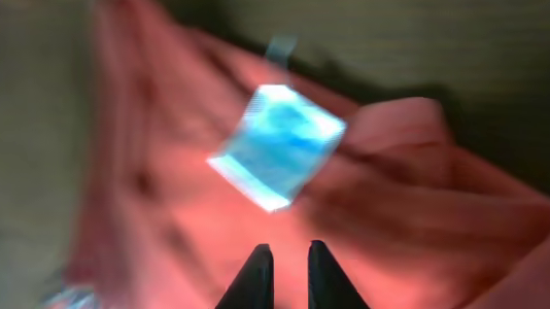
nearer the camera, pixel [0, 78] or pixel [331, 22] = pixel [331, 22]
pixel [252, 128] depth value = 13.9 cm
Distance (pixel [156, 141], pixel [0, 78]) = 22.4 cm
estimated depth of pixel [162, 243] = 18.3 cm
sensor-to-pixel [59, 11] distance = 25.5 cm
camera depth of pixel [156, 141] = 18.7 cm
estimated depth of pixel [259, 31] = 16.4 cm
